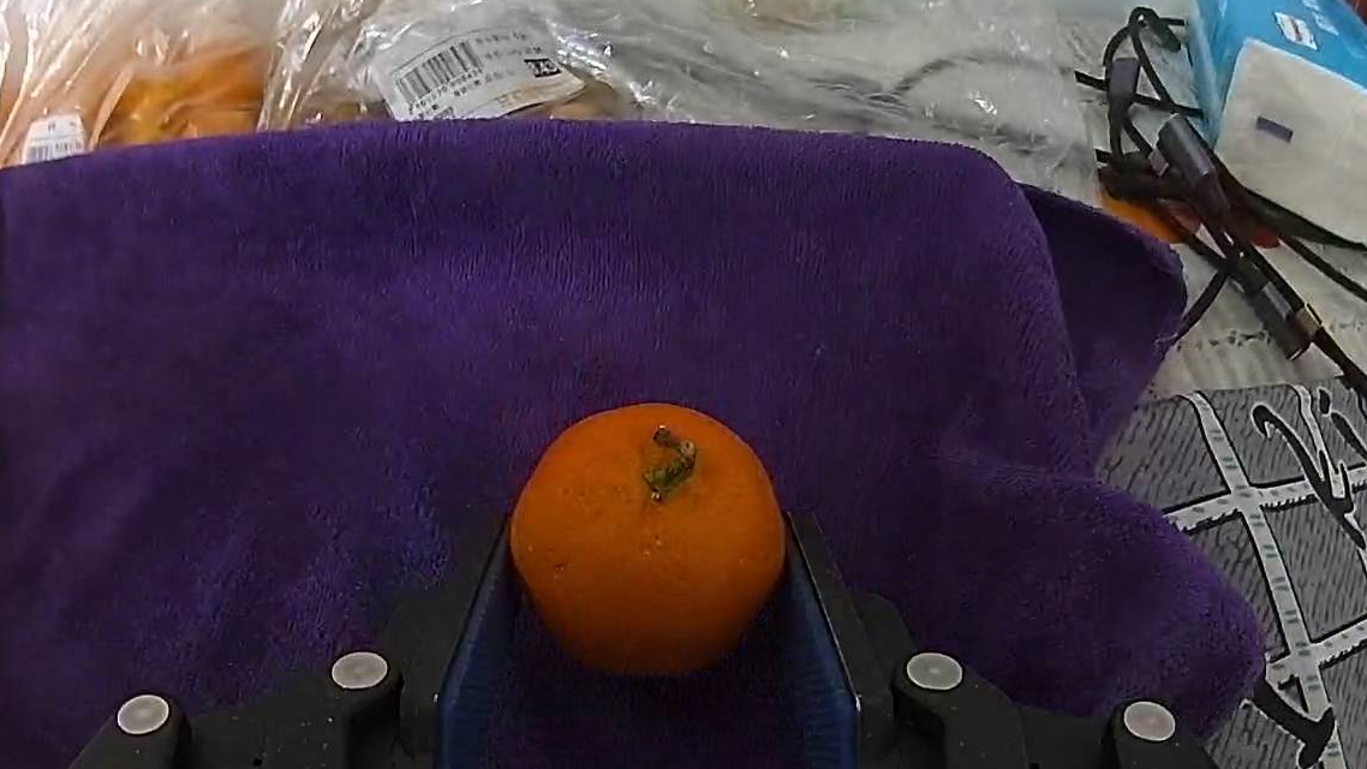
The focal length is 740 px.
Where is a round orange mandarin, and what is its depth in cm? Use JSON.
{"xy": [648, 553], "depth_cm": 9.6}
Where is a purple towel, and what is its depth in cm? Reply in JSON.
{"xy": [453, 294], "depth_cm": 17.2}
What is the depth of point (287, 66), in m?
0.202
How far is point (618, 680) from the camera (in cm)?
11.4
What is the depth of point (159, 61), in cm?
21.4
